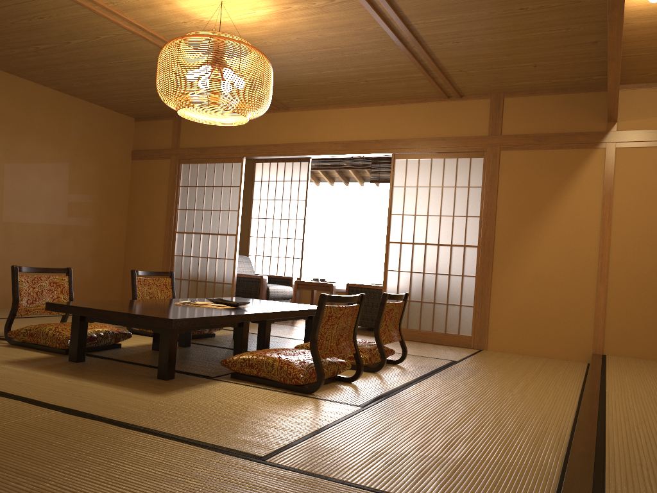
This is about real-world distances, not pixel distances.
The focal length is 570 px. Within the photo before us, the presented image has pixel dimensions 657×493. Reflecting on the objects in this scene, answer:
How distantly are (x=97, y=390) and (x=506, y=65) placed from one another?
4.03 meters

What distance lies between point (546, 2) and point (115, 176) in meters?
5.64

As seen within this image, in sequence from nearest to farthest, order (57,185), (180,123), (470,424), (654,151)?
(470,424)
(654,151)
(57,185)
(180,123)

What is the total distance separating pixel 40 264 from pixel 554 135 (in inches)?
223

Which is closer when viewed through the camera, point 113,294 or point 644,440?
point 644,440

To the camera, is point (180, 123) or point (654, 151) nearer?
point (654, 151)

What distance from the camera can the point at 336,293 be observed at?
8069 millimetres

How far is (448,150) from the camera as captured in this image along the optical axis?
574 centimetres

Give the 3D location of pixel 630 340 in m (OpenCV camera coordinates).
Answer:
(2.63, 0.72, 4.96)

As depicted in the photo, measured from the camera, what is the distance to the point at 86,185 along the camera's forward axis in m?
7.01

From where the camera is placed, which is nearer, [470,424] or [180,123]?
[470,424]

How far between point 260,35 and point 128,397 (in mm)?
3082

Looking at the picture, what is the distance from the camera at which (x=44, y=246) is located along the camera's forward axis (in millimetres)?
6541

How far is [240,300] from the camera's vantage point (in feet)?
16.0

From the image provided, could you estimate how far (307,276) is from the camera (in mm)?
15208

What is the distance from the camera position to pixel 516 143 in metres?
5.44

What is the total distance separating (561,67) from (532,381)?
8.65 feet

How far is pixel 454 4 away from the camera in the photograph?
3806mm

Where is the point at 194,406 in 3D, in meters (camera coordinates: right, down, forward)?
(-0.62, 0.69, 2.64)

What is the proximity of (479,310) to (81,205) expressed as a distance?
15.9 ft

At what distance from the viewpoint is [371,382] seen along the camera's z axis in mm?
3520

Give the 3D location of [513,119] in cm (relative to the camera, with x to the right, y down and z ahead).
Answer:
(178, -133, 548)

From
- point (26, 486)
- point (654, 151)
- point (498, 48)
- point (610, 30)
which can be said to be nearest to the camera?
point (26, 486)
